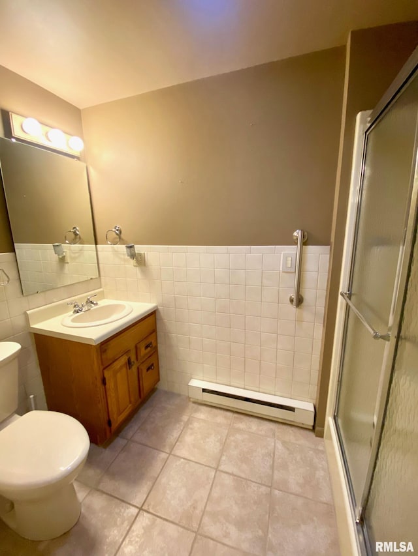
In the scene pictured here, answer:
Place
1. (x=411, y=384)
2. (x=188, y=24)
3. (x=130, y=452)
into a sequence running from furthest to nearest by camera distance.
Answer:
(x=130, y=452) > (x=188, y=24) > (x=411, y=384)

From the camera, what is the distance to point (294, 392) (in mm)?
1639

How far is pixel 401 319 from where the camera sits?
2.37 feet

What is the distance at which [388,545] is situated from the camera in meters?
0.69

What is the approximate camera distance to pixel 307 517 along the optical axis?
3.62ft

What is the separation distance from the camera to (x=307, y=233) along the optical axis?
1.41 m

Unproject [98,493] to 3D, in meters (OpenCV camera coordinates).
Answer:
(-0.59, 1.15, 1.22)

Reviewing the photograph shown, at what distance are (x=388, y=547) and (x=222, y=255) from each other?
1400 millimetres

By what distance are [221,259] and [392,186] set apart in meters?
0.97

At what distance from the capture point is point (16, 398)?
4.10 feet

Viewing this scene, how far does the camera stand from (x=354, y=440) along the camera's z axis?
1.10m

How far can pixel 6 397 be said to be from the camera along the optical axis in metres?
1.19

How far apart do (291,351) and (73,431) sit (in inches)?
52.3

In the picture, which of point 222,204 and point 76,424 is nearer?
point 76,424

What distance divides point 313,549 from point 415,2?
2361 millimetres

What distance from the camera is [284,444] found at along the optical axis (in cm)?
149

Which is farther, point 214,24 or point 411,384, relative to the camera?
point 214,24

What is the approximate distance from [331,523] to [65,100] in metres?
2.93

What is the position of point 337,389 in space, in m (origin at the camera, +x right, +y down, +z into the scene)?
(0.78, 0.68, 1.39)

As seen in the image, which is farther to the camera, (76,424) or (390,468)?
(76,424)

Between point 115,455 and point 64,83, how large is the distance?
236 centimetres

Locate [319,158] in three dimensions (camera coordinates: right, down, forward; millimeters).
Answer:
(635, -690, 1324)

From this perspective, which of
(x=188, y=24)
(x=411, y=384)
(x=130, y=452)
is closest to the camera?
(x=411, y=384)
